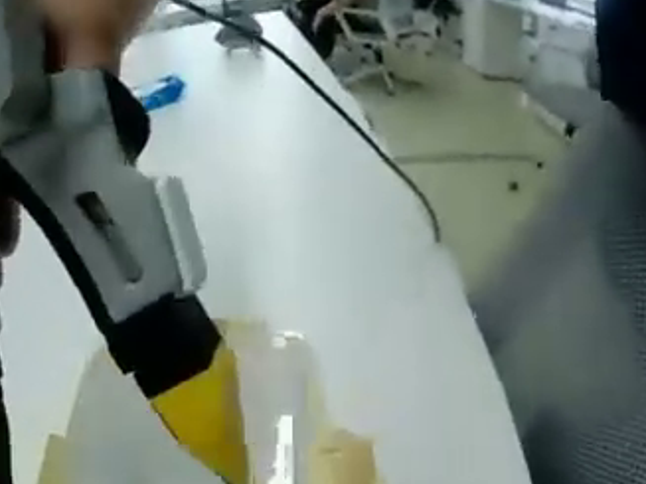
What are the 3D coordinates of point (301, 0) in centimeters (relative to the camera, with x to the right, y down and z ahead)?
(-6.1, -180.6, 276.0)

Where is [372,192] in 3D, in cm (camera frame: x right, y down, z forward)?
(4.8, -4.8, 40.4)

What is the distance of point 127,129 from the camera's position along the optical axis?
10.0 centimetres

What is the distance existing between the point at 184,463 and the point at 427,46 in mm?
4365

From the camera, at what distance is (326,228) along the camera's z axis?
36.1cm

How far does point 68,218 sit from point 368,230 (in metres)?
0.28

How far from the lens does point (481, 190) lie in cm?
185.9

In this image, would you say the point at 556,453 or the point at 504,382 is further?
the point at 504,382

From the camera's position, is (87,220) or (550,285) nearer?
(87,220)

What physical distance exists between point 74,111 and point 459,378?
0.24 m

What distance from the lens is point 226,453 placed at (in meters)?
0.11

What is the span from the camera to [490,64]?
322.1 cm

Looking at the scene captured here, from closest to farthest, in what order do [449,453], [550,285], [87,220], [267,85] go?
[87,220] < [449,453] < [550,285] < [267,85]

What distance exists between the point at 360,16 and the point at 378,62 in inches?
15.17

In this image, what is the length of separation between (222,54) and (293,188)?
2.436 feet

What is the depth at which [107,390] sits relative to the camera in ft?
0.76

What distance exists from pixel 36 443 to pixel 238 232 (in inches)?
9.30

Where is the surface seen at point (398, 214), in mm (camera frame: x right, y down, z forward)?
(68, -26, 374)

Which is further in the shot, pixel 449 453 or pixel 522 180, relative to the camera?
pixel 522 180

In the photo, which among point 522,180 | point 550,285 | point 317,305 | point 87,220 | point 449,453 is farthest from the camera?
point 522,180

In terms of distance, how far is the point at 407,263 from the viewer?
0.32 metres

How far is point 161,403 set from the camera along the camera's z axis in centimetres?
10.6

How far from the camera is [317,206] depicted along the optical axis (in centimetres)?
38.8
